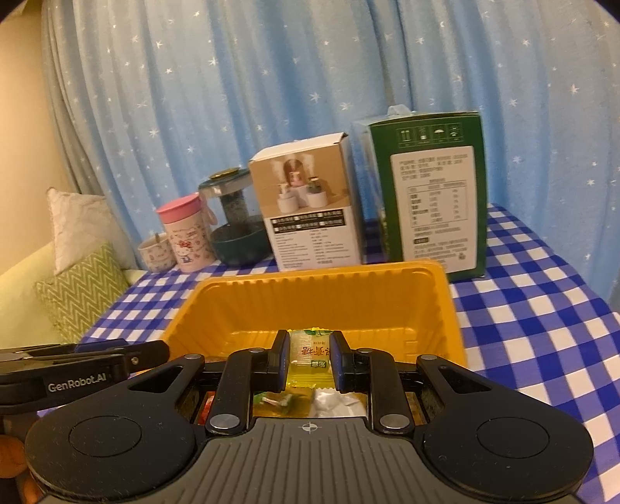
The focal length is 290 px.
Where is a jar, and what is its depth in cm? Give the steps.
Position in the image: (237, 237)
Endpoints: (220, 172), (246, 265)
Apparent size = √((246 - 220)² + (265 - 172)²) = 97 px
Real size ≈ 17.1 cm
Distance from the camera = focal length · real size / apparent size = 290 · 17.1 / 97 = 51.1 cm
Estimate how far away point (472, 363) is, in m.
0.230
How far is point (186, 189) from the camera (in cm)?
89.2
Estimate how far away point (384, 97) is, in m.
0.495
